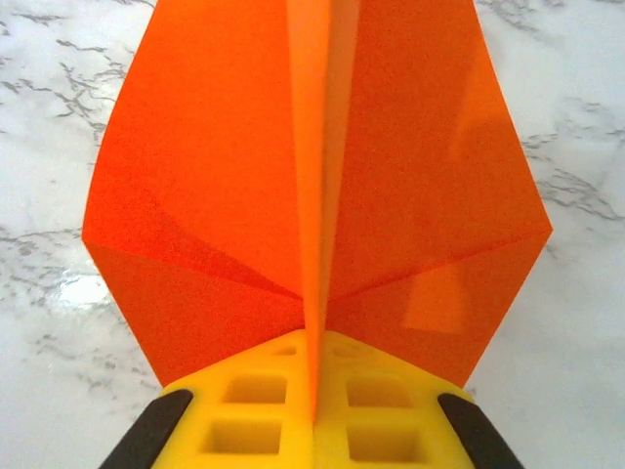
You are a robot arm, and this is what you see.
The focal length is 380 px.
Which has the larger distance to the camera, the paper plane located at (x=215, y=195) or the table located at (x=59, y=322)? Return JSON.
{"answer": "table"}
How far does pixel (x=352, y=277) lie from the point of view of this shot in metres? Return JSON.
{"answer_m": 0.086}
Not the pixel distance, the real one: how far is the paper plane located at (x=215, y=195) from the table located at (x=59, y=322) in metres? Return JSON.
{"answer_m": 0.080}
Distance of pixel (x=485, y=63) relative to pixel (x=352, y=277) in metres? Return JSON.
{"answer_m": 0.056}
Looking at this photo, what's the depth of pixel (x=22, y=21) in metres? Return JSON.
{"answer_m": 0.125}
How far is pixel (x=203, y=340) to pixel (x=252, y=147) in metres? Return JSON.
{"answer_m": 0.045}
